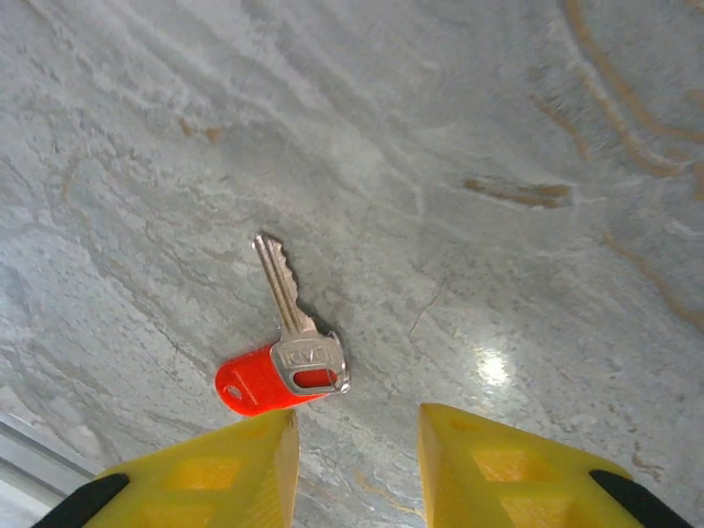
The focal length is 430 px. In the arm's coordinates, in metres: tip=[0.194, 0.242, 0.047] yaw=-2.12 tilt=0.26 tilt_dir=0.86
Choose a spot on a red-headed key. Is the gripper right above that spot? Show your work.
Red-headed key: at (296, 356)
Where the gripper would land: (387, 339)
Error right in the picture ≈ -0.026 m
Error up in the picture ≈ -0.007 m
Picture right, in the arm's axes = (cos(yaw), sin(yaw)) = (cos(-2.12), sin(-2.12)) = (-0.522, -0.853)
Picture up, in the arm's axes = (-sin(yaw), cos(yaw)) = (0.853, -0.522)
Move = error right × picture right + error up × picture up = -0.026 × (-0.522, -0.853) + (-0.007) × (0.853, -0.522) = (0.008, 0.026) m
Goal = tip + move = (0.194, 0.242) + (0.008, 0.026) = (0.202, 0.268) m
Distance to move = √(0.008² + 0.026²) = 0.027 m
Lined up (within 0.02 m)? 0.027 ≥ 0.02, so no
